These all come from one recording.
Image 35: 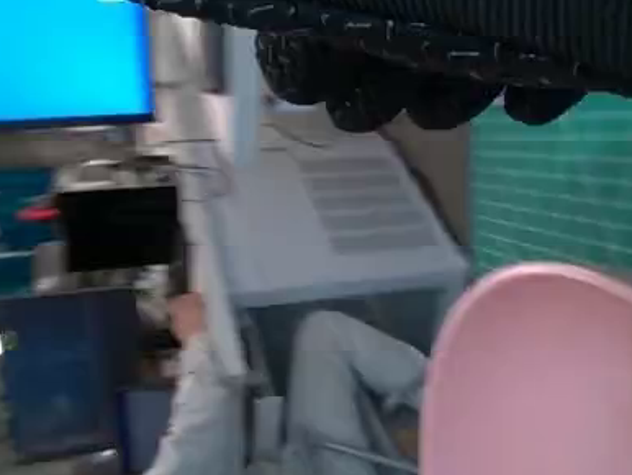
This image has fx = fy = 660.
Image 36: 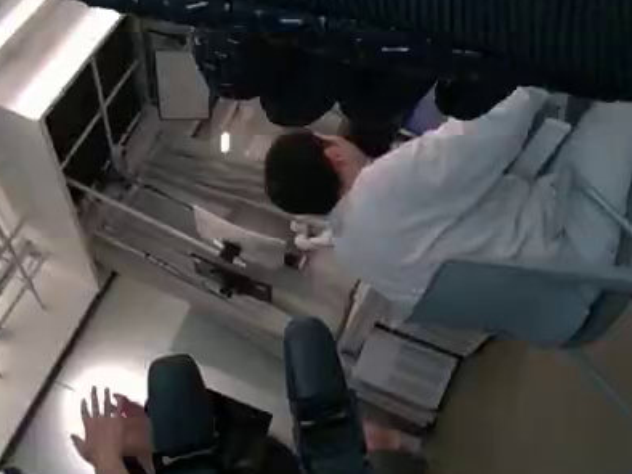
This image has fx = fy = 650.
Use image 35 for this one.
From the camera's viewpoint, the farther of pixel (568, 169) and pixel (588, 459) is pixel (568, 169).
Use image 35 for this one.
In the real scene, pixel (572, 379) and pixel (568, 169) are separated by 25.0 cm, point to point.
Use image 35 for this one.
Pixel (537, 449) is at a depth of 20.7 cm.
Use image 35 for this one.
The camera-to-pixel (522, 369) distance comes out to 19.7 cm.
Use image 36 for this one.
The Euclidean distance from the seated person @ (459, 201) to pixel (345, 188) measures 26.4 cm.
